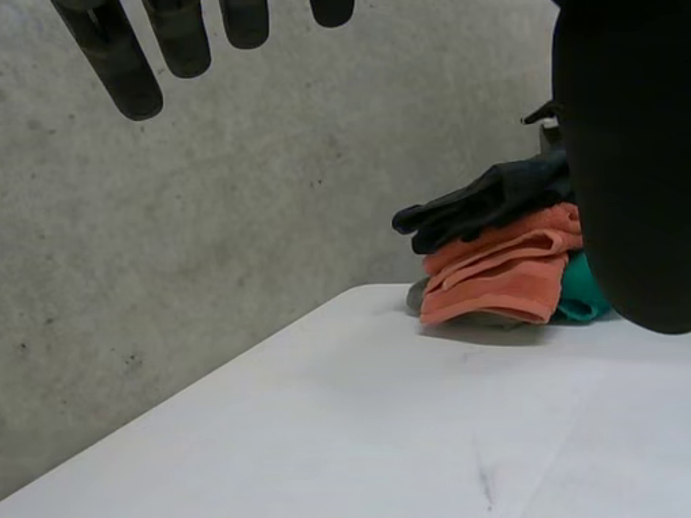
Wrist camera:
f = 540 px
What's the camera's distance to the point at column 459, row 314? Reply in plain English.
70.7 cm or so.
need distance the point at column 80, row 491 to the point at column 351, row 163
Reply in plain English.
Best guess: 69.1 cm.
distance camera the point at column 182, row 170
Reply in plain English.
I'd say 78.0 cm.
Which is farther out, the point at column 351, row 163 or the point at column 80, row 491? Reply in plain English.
The point at column 351, row 163, I'd say.
